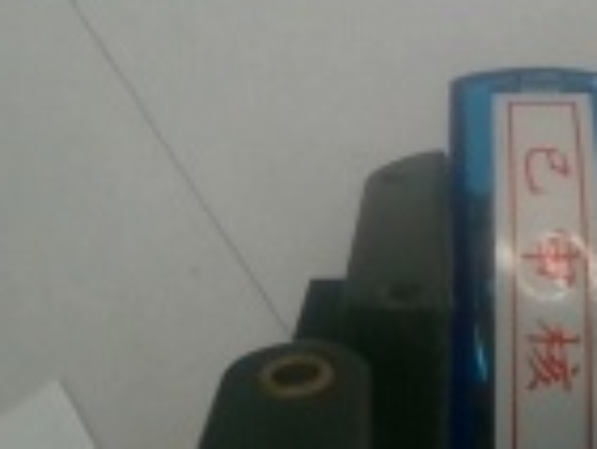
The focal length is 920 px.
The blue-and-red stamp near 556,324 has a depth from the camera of 83 mm.
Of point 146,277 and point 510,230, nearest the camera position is point 510,230.
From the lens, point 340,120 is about 177 mm away.
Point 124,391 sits 166 mm from the camera.
